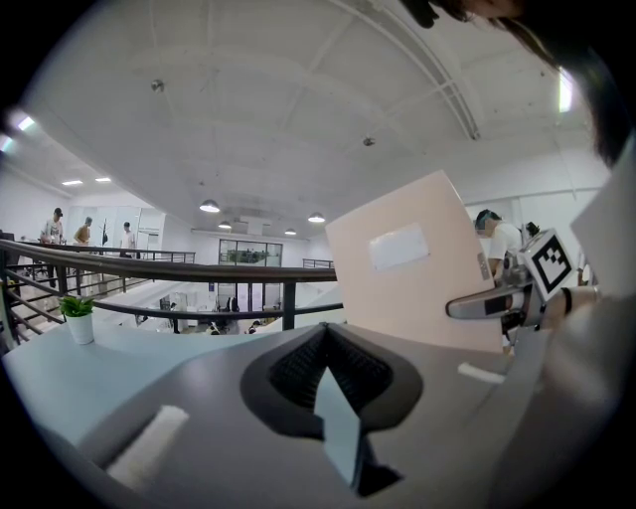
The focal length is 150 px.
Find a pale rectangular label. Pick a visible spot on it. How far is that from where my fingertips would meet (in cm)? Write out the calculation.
Where the fingertips would meet: at (331, 320), depth ≈ 11.0 cm
Pale rectangular label: at (397, 248), depth ≈ 22.6 cm
Ahead = object depth - fingertip depth = 22.6 - 11.0 = 11.6 cm
Right of the fingertips ≈ 11.6 cm
Down from the fingertips ≈ -5.9 cm
Straight-line distance = √(ahead² + right² + down²) = √(11.6² + 11.6² + (-5.9)²) = 17.4 cm
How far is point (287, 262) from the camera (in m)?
6.828
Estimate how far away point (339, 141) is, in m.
2.703
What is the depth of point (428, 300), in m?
0.193
